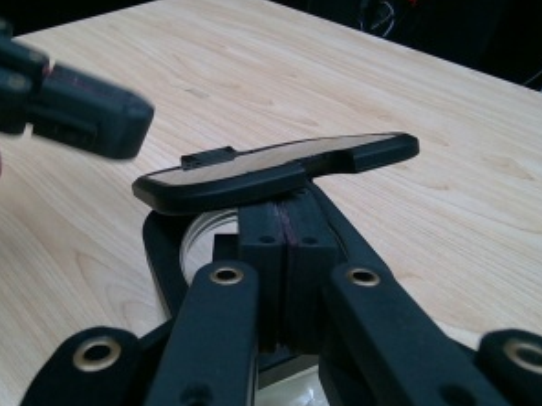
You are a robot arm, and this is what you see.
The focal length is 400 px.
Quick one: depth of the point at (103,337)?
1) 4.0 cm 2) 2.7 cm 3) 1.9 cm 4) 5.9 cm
4)
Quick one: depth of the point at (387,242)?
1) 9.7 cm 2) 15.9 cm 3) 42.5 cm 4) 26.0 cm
4)
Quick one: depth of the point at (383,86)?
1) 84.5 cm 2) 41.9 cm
2)
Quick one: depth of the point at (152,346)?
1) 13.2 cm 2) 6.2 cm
2)
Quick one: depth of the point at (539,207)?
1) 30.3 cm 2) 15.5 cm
1)
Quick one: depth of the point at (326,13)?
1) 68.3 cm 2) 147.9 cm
2)
